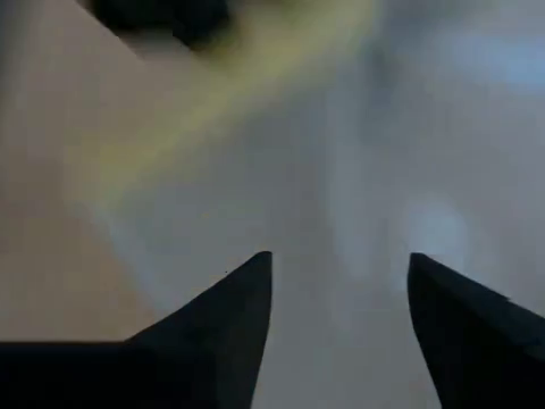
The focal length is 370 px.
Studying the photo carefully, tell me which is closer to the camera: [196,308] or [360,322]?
[196,308]

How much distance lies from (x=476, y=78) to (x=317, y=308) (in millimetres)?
183

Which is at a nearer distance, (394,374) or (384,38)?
(394,374)

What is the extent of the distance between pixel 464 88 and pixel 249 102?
142 mm

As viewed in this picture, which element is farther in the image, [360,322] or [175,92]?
[175,92]

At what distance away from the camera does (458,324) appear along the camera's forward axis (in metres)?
0.072

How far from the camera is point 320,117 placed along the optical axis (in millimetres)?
232

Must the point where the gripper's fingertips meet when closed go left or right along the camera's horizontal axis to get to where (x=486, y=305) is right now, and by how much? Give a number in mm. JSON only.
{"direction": "right", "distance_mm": 23}

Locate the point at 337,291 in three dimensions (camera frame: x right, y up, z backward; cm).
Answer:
(3.5, -4.7, -19.7)

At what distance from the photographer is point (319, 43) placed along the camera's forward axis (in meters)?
0.249

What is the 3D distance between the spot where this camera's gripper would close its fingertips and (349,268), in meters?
0.097

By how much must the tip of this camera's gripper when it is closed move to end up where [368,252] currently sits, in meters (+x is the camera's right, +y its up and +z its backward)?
(0.035, -0.008, -0.095)

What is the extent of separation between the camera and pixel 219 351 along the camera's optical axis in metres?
0.063

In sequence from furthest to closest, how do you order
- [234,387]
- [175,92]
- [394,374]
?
[175,92], [394,374], [234,387]

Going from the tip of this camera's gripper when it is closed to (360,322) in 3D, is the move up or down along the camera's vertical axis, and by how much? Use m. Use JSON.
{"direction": "down", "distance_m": 0.043}

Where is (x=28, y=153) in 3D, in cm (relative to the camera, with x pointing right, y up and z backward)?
(-14.7, 3.1, -23.3)

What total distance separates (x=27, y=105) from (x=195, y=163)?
0.384 ft

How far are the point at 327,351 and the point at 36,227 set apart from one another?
0.175m

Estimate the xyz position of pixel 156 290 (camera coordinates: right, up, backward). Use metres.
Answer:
(-0.062, -0.046, -0.202)

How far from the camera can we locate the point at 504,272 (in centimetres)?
19.5

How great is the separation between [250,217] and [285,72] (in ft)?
0.334

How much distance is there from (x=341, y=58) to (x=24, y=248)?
0.223m

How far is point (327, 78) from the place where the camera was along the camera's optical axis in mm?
240

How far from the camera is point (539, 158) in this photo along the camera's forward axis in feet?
0.709

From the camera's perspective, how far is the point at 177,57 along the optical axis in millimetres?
251

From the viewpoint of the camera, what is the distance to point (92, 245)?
212 millimetres

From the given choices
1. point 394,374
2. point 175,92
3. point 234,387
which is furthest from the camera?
point 175,92
